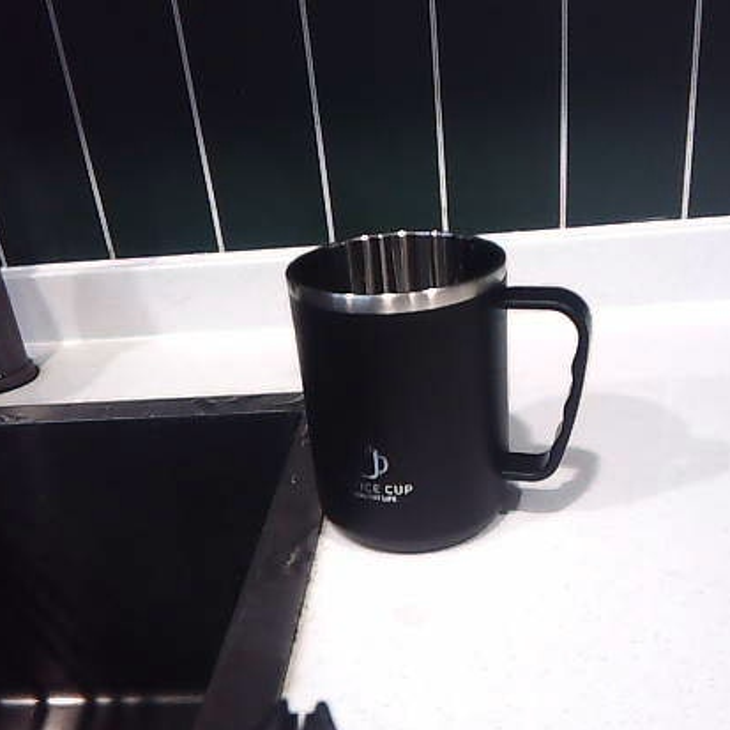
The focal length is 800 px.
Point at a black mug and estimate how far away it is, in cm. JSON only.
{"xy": [418, 391], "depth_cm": 28.7}
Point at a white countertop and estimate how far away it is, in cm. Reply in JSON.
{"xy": [691, 582], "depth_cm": 29.3}
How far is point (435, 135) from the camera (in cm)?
51.2
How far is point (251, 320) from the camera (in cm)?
56.1
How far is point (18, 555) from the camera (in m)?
0.49
